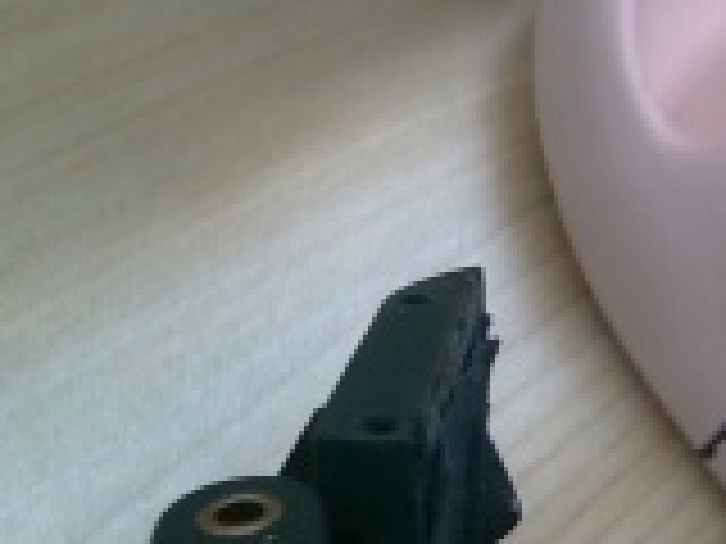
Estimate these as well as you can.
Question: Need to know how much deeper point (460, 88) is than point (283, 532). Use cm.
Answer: 12.1

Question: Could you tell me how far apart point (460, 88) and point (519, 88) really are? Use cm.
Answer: 1.2

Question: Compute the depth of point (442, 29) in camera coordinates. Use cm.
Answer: 19.9

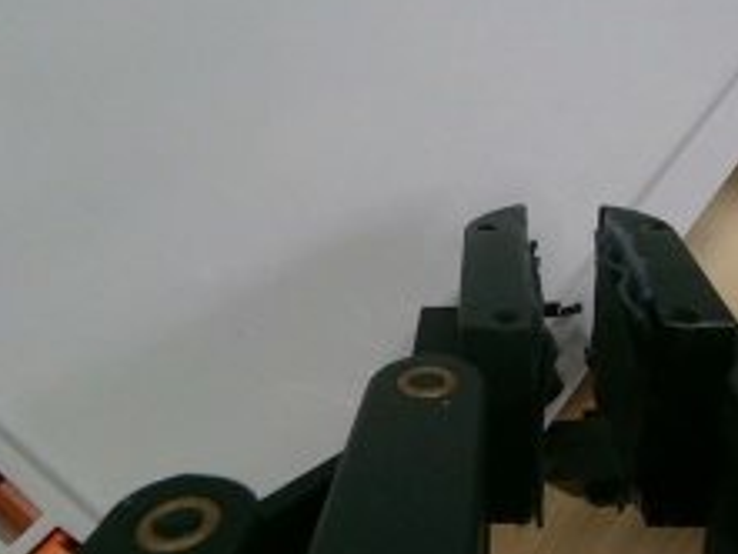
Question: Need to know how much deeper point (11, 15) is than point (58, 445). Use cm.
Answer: 2.1

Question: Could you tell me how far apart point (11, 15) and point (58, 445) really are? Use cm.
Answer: 7.1

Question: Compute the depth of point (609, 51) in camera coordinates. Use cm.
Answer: 13.4

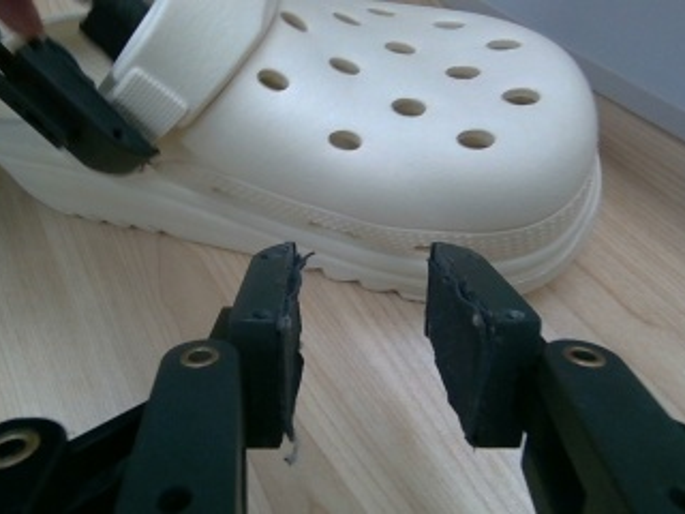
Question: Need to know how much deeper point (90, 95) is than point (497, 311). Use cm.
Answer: 4.7

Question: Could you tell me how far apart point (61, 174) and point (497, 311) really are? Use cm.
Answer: 18.0

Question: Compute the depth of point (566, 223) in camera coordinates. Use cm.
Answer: 14.8

